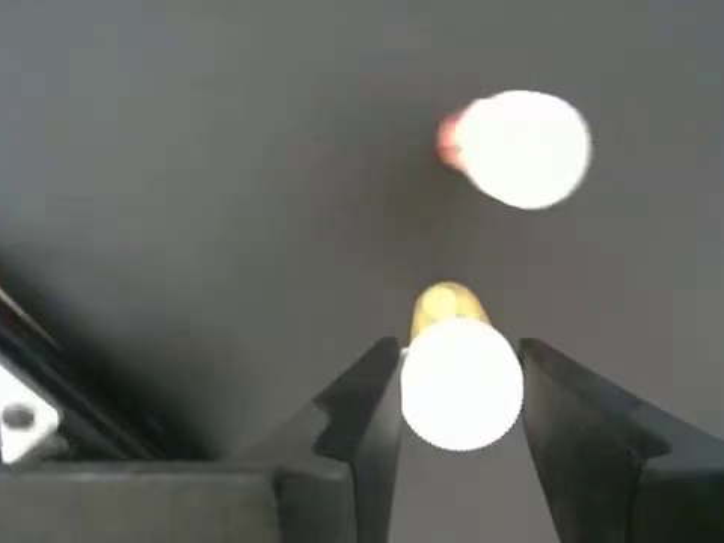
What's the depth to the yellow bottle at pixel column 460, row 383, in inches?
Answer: Approximately 4.1 in.
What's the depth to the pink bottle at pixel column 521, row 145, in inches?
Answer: Approximately 4.4 in.
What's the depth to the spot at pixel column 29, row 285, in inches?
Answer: Approximately 7.3 in.
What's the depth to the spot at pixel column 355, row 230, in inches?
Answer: Approximately 7.2 in.
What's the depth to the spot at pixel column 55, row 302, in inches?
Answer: Approximately 7.4 in.
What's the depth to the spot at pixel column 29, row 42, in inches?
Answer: Approximately 6.4 in.
